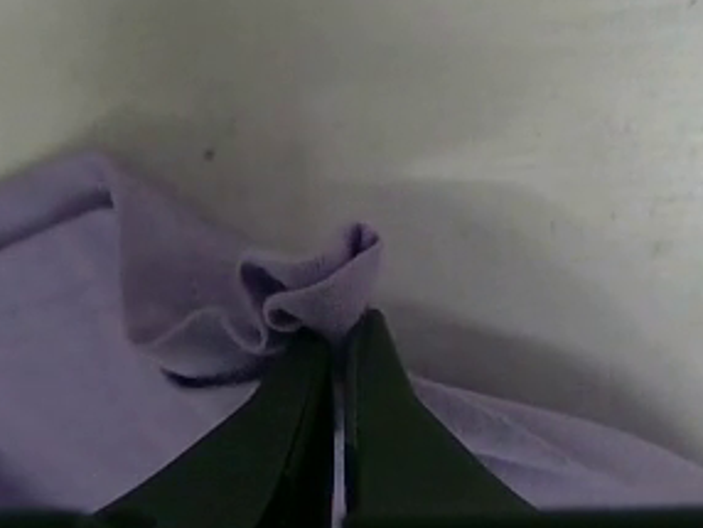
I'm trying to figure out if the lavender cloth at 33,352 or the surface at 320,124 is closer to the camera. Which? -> surface at 320,124
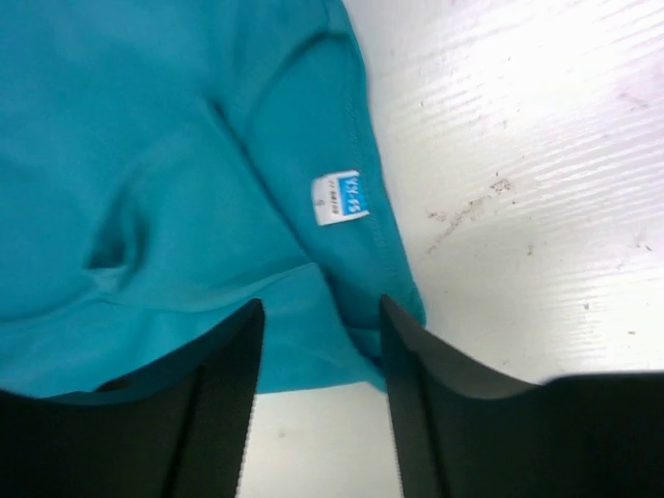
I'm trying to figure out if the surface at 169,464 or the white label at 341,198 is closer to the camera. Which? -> surface at 169,464
